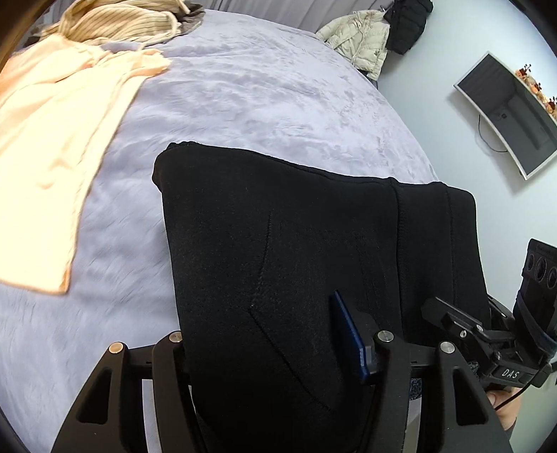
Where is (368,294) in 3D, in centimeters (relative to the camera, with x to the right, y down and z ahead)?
(5.5, 4.1, 12.1)

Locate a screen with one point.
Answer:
(510, 112)

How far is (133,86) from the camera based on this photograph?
247 millimetres

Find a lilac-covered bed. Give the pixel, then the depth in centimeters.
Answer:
(244, 100), 33.2 centimeters

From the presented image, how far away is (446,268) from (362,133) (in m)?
0.396

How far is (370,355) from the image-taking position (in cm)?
6.7

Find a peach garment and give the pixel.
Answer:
[60,136]

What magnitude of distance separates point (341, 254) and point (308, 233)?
0.98 inches

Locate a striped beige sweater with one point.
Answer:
(120,19)

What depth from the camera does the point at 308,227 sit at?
0.122 m

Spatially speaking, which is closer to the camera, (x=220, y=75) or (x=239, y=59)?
(x=220, y=75)

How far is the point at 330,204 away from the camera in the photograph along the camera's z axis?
13.6 centimetres

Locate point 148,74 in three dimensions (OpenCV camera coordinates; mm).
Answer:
(-236, -281, 275)

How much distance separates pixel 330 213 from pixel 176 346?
0.363 feet

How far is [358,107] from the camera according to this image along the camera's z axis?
20.91 inches

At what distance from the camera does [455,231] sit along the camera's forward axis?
0.146 m

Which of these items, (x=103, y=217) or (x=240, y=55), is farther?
(x=240, y=55)

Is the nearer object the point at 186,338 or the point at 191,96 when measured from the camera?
the point at 186,338

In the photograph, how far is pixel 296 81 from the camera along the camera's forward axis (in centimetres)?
43.5

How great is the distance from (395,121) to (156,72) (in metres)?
0.719

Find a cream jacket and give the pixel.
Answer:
(361, 41)

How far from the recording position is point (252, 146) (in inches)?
11.53
